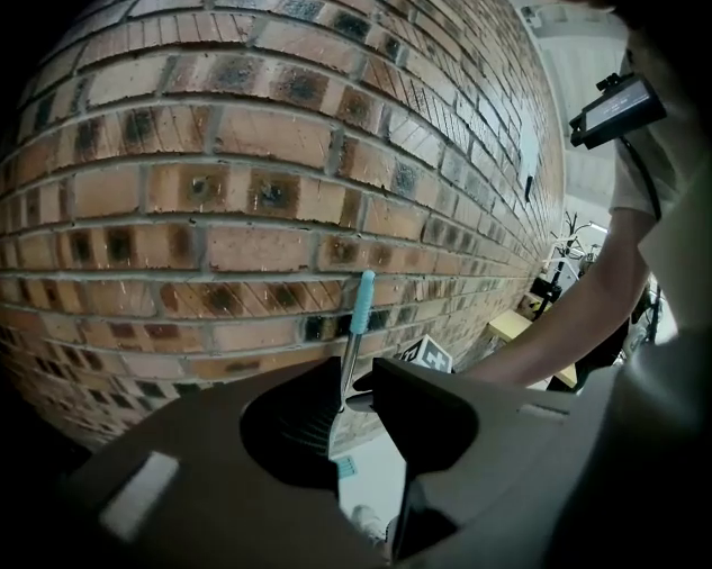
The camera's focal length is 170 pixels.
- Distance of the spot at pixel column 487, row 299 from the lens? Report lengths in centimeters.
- Somewhere near 64.4cm.
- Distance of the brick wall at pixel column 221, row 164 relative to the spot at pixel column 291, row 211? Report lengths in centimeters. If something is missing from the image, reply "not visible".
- The distance is about 8.6cm.
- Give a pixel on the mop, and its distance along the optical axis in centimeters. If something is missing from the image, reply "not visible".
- not visible
